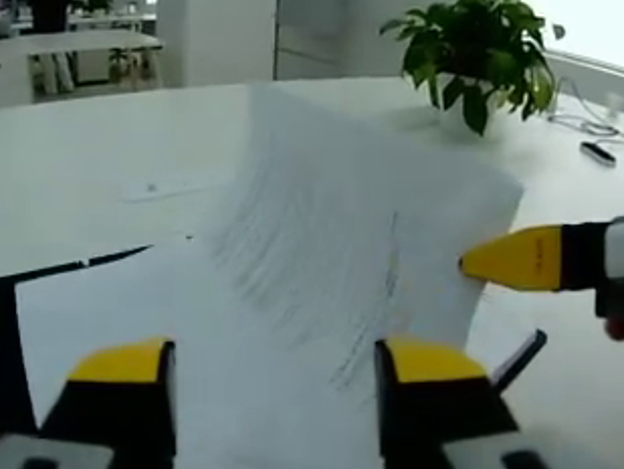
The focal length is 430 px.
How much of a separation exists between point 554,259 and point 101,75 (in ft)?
16.90

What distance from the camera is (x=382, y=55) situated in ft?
9.77

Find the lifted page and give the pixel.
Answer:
(332,229)

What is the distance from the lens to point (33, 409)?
227 millimetres

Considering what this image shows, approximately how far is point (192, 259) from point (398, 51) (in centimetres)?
289.6

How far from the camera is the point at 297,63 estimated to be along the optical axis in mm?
3729

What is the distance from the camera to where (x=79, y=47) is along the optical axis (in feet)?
6.22

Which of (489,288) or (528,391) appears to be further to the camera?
(489,288)

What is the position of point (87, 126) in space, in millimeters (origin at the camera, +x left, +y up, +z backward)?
(440, 198, -732)

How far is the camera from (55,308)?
0.31m

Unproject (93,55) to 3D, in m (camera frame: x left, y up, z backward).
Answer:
(2.505, 1.965, -4.081)

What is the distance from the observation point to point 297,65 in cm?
373.6

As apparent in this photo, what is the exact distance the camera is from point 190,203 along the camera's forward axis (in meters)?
0.51

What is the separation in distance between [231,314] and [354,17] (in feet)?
10.82

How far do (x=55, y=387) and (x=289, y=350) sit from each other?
0.568 feet

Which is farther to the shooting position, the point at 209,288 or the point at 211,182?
the point at 211,182

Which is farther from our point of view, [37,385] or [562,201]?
[562,201]

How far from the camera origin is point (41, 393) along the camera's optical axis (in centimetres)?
24.0
